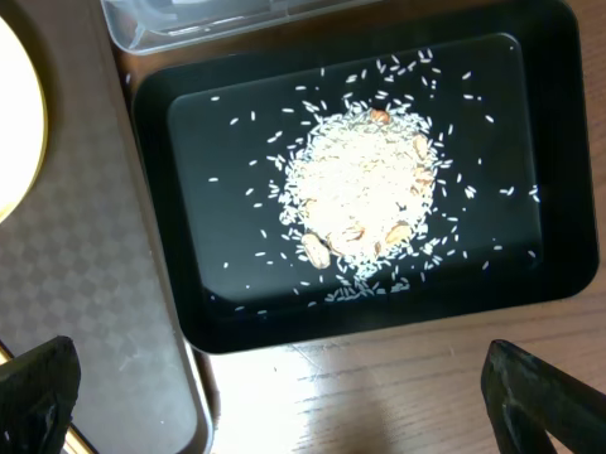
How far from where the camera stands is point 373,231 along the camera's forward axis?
298mm

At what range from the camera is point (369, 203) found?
0.294 meters

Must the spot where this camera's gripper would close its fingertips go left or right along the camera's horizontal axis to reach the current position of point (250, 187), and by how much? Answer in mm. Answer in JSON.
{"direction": "left", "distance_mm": 31}

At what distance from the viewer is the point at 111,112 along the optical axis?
0.923ft

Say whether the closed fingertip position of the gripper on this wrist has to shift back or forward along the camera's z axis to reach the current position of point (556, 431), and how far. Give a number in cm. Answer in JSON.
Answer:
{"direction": "back", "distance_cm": 2.0}

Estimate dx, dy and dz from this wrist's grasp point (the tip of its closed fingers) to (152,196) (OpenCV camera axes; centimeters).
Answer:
(-9.5, -5.5, 17.4)

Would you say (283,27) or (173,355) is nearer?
(283,27)

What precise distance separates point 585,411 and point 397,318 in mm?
224

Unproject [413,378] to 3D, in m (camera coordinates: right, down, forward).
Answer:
(0.084, 0.116, 0.319)

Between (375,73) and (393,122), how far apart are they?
1.41 inches

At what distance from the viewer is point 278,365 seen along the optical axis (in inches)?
12.36

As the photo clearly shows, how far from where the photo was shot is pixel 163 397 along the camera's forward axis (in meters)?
0.310

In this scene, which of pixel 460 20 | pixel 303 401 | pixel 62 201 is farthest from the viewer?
pixel 303 401

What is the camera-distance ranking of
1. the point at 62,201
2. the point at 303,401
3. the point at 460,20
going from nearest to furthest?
the point at 460,20 < the point at 62,201 < the point at 303,401

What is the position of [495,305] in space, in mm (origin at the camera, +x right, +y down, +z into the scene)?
(128, 53, 282)

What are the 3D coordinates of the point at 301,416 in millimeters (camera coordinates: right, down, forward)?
(-2, 148, 320)

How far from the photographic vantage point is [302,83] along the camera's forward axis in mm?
284

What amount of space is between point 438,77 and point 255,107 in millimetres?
127

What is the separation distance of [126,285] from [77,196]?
0.075 m

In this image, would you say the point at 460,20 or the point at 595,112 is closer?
the point at 460,20

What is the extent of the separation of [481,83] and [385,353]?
20.6 centimetres

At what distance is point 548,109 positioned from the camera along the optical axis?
0.279 m

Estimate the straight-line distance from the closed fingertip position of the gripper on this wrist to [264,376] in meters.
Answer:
0.235

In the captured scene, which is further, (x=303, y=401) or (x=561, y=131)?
(x=303, y=401)

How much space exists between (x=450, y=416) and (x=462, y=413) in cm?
1.0

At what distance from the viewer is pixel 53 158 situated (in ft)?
0.932

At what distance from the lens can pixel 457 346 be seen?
31.7cm
